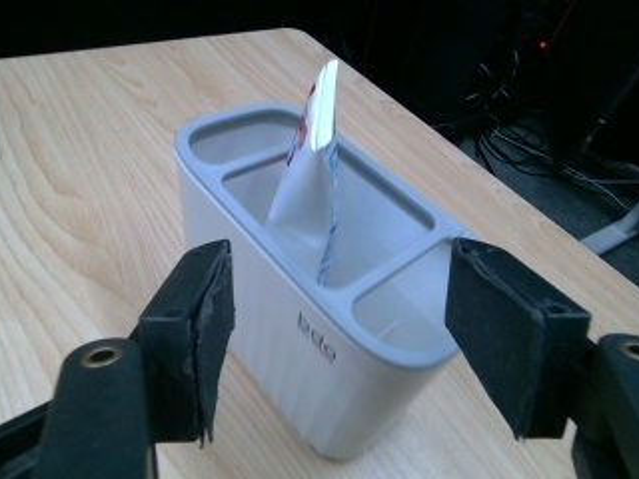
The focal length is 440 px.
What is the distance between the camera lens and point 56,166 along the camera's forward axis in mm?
323

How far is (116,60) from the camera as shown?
17.35 inches

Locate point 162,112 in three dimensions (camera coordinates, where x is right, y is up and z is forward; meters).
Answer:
(-0.145, 0.117, 0.395)

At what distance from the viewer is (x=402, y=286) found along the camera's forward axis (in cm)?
19.1

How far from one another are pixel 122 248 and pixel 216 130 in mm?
130

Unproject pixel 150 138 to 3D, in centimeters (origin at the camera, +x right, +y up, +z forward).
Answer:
(-14.5, 8.6, 36.7)

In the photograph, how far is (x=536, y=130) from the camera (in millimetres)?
1828

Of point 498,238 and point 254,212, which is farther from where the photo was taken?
point 498,238

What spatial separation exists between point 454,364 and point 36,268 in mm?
266

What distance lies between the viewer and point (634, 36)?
4.470 feet

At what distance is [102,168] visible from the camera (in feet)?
1.09

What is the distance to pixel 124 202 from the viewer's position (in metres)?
0.31

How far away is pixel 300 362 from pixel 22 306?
17.7cm

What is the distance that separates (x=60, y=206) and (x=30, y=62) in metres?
0.21

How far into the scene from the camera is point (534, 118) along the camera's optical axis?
6.203 feet

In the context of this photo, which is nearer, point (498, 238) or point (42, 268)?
point (42, 268)

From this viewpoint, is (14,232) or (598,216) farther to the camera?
(598,216)
